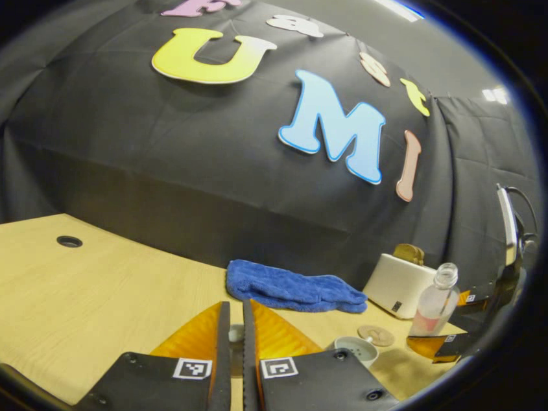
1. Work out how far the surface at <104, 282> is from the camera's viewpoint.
Around 8.2 in.
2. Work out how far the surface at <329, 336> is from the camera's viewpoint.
Around 11.4 in.
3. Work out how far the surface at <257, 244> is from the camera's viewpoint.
Around 20.4 in.
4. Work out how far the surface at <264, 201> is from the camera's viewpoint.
Around 20.3 in.
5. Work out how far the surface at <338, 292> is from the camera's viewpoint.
Around 18.7 in.
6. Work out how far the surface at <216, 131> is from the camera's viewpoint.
Around 18.5 in.
